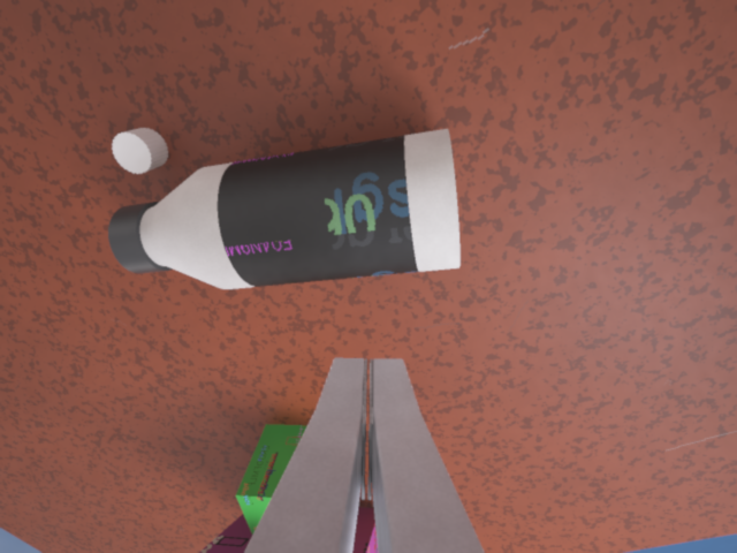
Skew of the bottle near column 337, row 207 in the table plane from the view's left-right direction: 10 deg
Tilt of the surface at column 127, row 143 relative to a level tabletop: 0 deg
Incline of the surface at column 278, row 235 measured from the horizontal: 8 deg
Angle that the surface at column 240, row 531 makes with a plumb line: 40 deg
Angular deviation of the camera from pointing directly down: 30 deg
